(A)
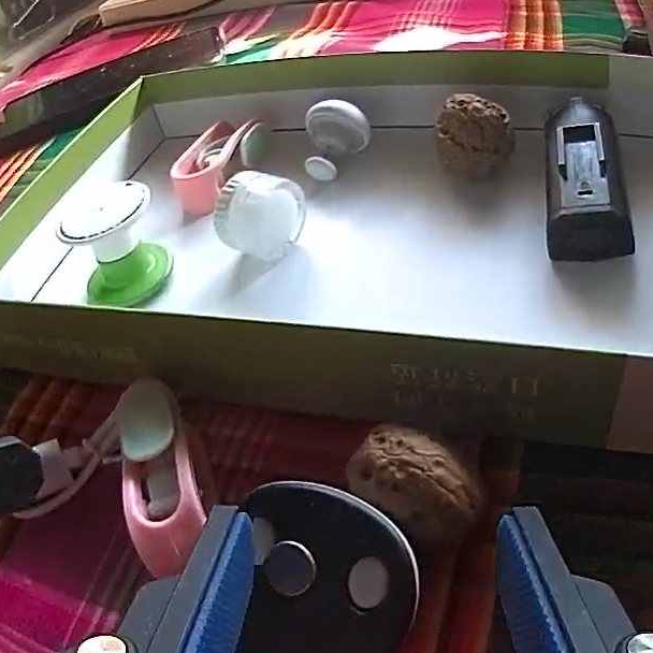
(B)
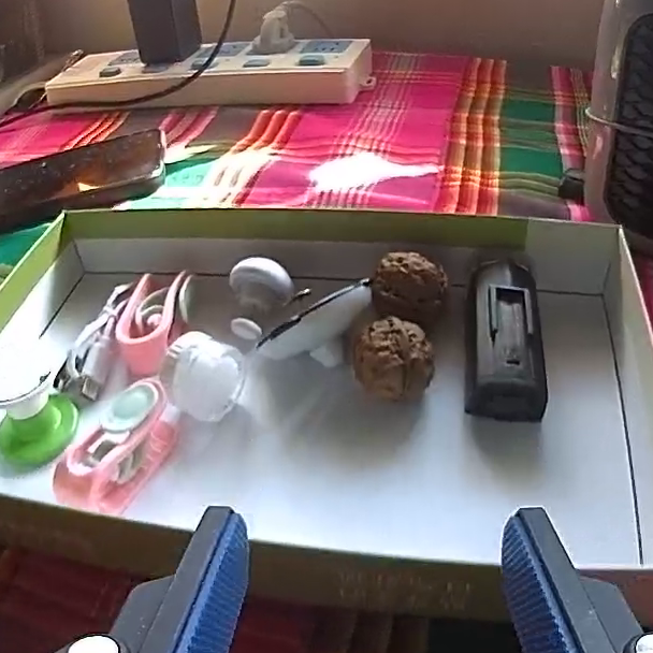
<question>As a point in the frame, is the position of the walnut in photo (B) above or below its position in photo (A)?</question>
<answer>Below.</answer>
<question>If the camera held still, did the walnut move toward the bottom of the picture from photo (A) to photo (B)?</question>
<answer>Yes.</answer>
